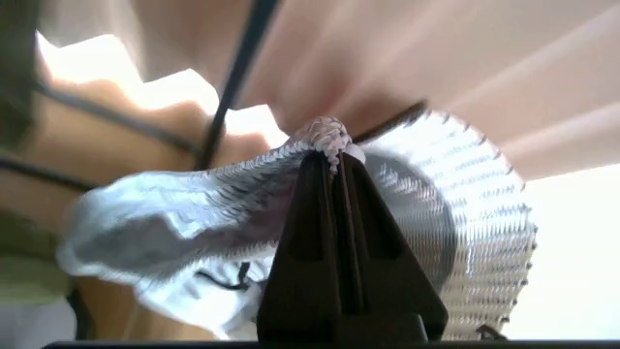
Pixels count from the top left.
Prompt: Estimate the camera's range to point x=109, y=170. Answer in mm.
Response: 614

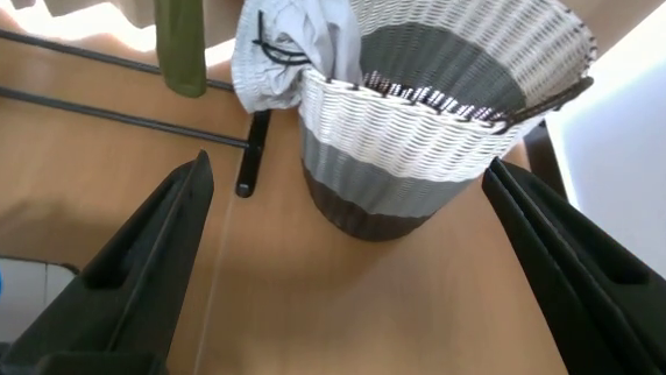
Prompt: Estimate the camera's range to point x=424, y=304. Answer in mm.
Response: 821

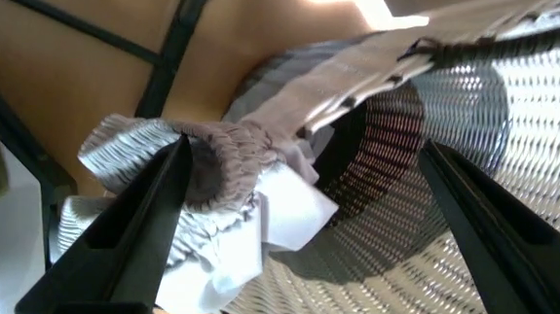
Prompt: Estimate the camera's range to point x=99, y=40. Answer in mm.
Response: 471

